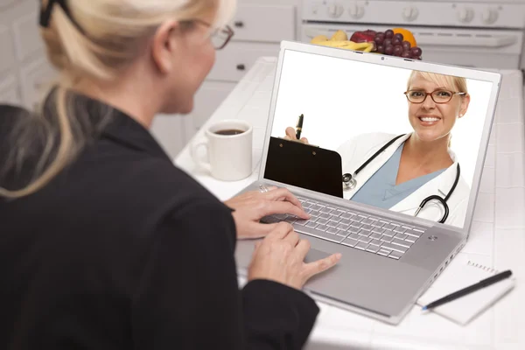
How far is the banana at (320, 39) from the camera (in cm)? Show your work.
Edge pixels: (310, 41), (327, 37)
Actual span across the view ~ 4.5 cm
Span in pixels = sqrt((327 - 310)**2 + (41 - 37)**2) = 17 px
Focal length ~ 650 px
Depth = focal length * actual span / span in pixels = 650 * 4.5 / 17 = 172.1 cm
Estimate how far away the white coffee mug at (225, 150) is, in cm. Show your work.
Edge pixels: (190, 150), (252, 150)
Actual span across the view ~ 13.3 cm
Span in pixels = 252 - 190 = 62 px
Depth = focal length * actual span / span in pixels = 650 * 13.3 / 62 = 139.4 cm
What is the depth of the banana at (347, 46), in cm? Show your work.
Edge pixels: (314, 42), (373, 48)
Actual span across the view ~ 13.8 cm
Span in pixels = sqrt((373 - 314)**2 + (48 - 42)**2) = 59 px
Depth = focal length * actual span / span in pixels = 650 * 13.8 / 59 = 152.0 cm
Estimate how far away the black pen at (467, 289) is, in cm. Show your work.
Edge pixels: (423, 309), (512, 271)
Actual span across the view ~ 15.1 cm
Span in pixels = sqrt((512 - 423)**2 + (309 - 271)**2) = 97 px
Depth = focal length * actual span / span in pixels = 650 * 15.1 / 97 = 101.2 cm
